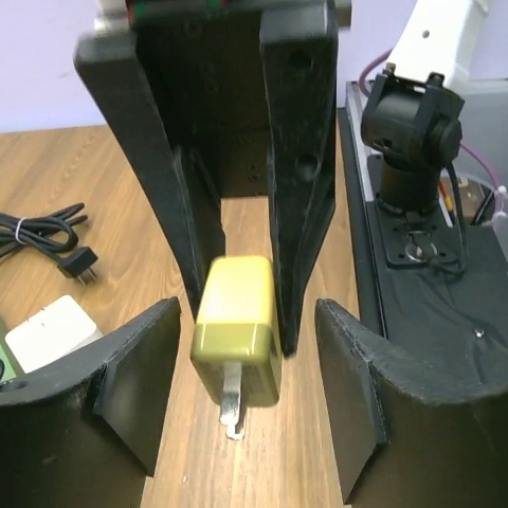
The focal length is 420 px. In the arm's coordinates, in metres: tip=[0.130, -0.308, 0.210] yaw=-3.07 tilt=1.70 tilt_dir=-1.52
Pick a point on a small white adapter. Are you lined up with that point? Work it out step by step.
Small white adapter: at (61, 328)
Where the gripper would land if lowered straight down: (247, 304)
Gap right in the picture ≈ -0.177 m
Gap up in the picture ≈ 0.106 m, ignoring height (the point only appears below the landing spot because of the viewpoint)
Picture right, in the arm's axes = (cos(yaw), sin(yaw)) = (cos(-3.07), sin(-3.07)) = (-0.997, -0.072)
Picture up, in the arm's axes = (-sin(yaw), cos(yaw)) = (0.072, -0.997)
Move = gap right × picture right + gap up × picture up = -0.177 × (-0.997, -0.072) + 0.106 × (0.072, -0.997) = (0.184, -0.093) m
Goal = tip + move = (0.130, -0.308) + (0.184, -0.093) = (0.314, -0.401) m
Distance to move = √(0.184² + (-0.093)²) = 0.206 m
Lined up (within 0.02 m)? 0.206 ≥ 0.02, so no
